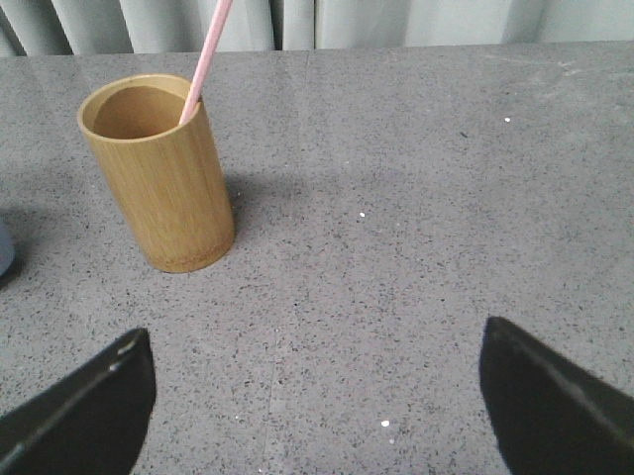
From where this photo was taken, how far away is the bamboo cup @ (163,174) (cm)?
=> The depth is 31.0 cm.
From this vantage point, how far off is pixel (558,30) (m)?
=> The camera is 0.635 m from pixel (558,30).
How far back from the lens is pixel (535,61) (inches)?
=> Roughly 22.9 in.
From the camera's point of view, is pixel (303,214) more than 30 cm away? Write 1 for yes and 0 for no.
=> 1
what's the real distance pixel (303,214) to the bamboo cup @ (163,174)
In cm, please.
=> The distance is about 14.5 cm.
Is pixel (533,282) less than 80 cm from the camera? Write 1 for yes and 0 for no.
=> 1
